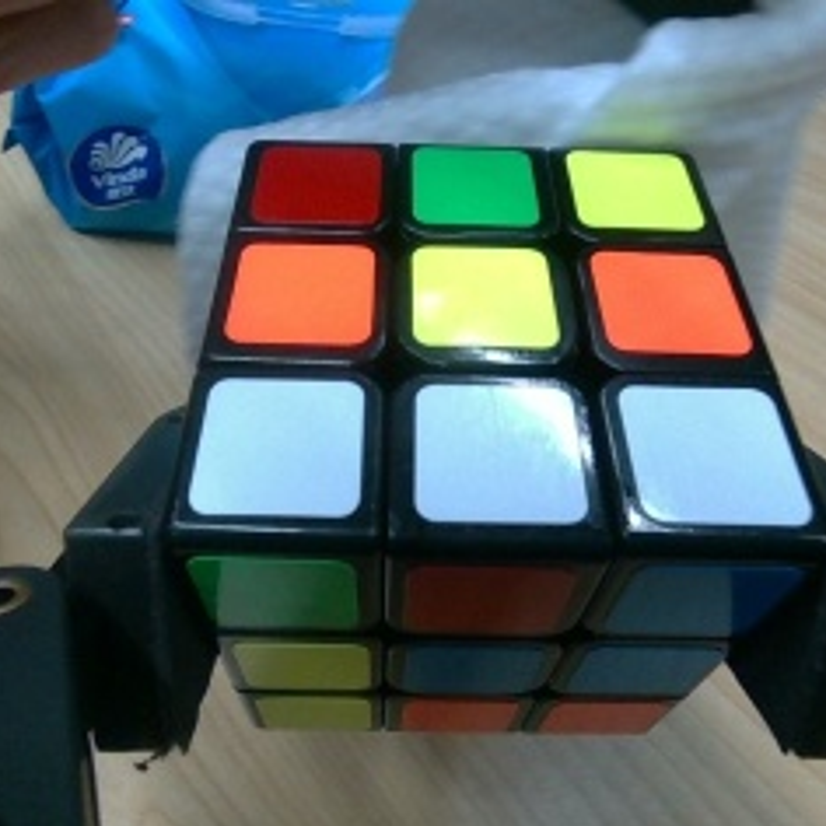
- would the color cube be more than 80 mm across
(yes/no)
- no
